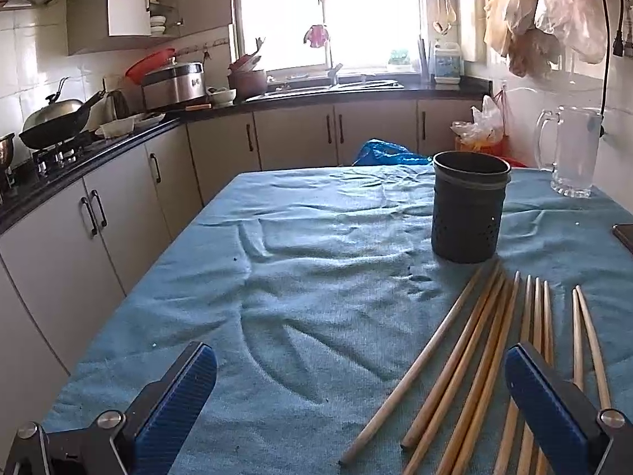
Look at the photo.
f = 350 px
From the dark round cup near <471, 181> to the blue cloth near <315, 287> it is 178mm.
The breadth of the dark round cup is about 71mm.
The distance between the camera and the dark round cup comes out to 306mm.
